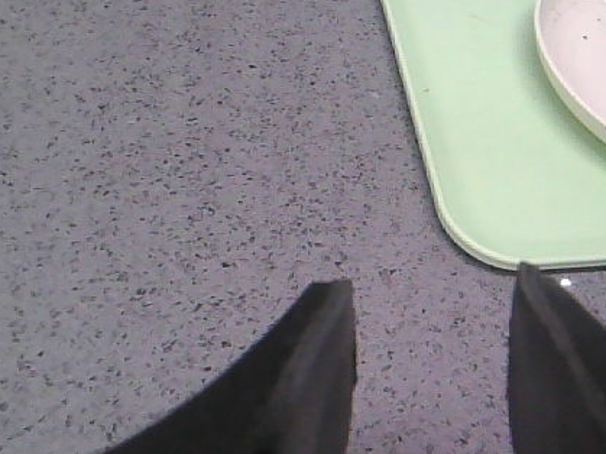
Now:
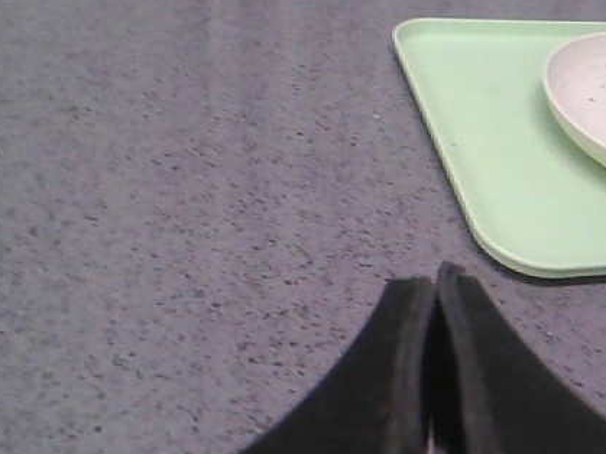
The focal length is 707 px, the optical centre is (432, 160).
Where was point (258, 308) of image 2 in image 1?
[188, 297]
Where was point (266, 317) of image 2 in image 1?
[197, 309]
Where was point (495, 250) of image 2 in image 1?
[458, 238]
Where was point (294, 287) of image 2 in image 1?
[231, 270]
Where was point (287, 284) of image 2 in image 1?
[223, 266]
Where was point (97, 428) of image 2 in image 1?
[1, 446]
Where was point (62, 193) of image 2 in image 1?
out of view
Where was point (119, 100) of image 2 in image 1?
[40, 10]
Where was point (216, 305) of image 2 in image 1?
[142, 292]
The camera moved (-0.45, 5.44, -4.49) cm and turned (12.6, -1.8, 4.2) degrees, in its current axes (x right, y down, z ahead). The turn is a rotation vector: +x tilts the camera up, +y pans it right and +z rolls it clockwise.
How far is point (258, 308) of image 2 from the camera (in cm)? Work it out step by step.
Match in image 1: (188, 297)
Lens distortion: small
Without the rotation = (188, 297) rotated by (-12.6, 1.8, -4.2) degrees = (213, 484)
Disparity in y = 484 - 308 = 176 px
Pixels from centre = 484 - 160 = 324 px
Depth = (focal length × move down - pixels from centre × move ahead) / disparity = (707 × 5.44 - 324 × (-4.49)) / 176 = (3846.08 - (-1454.76)) / 176 = 5300.84 / 176 = 30.1 cm
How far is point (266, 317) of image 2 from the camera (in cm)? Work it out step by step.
Match in image 1: (197, 309)
Lens distortion: small
Without the rotation = (197, 309) rotated by (-12.6, 1.8, -4.2) degrees = (223, 497)
Disparity in y = 497 - 317 = 180 px
Pixels from centre = 497 - 160 = 337 px
Depth = (focal length × move down - pixels from centre × move ahead) / disparity = (707 × 5.44 - 337 × (-4.49)) / 180 = (3846.08 - (-1513.13)) / 180 = 5359.21 / 180 = 29.8 cm
